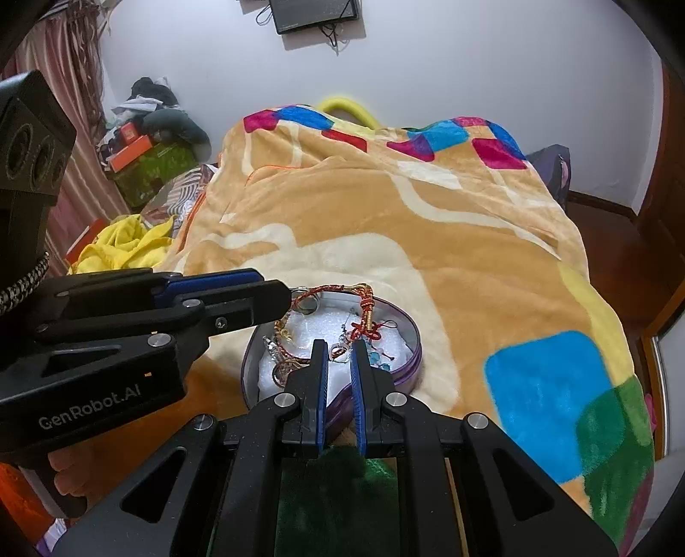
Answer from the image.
depth margin the point at (408, 70) over the point at (345, 450) = 80.1 centimetres
depth of the point at (170, 88) = 112.5 centimetres
the point at (230, 106) vs the point at (407, 84) nearer = the point at (407, 84)
nearest to cam (the point at (317, 280)|the point at (330, 71)) = the point at (317, 280)
dist the point at (330, 71) to the point at (345, 450) = 144.9 centimetres
